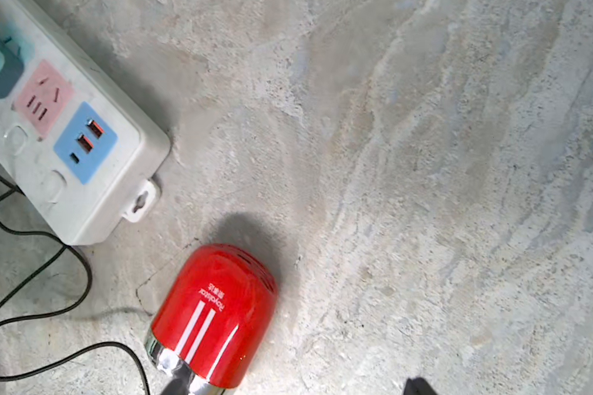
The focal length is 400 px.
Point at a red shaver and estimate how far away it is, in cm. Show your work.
Location: (215, 314)
Opposite edges: (167, 296), (257, 347)
Span in the image = √((257 − 167)² + (347 − 296)²) = 103 px
Real span ≈ 5.2 cm
Depth = focal length × real span / span in the image = 400 × 5.2 / 103 = 20.2 cm
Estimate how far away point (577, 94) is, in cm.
19.0
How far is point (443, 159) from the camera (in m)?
0.20
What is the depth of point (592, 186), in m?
0.18
